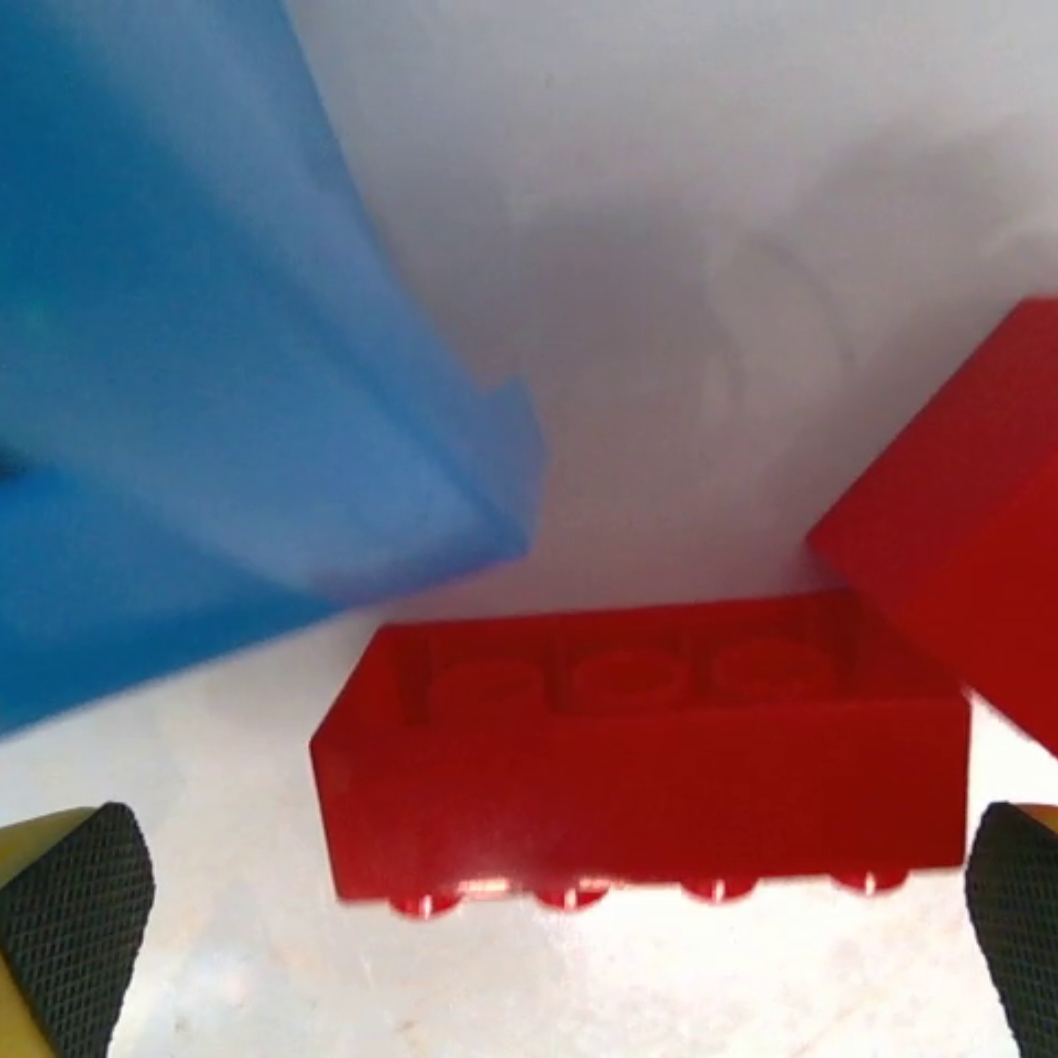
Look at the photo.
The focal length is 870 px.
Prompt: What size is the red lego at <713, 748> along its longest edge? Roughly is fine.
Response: About 63 millimetres.

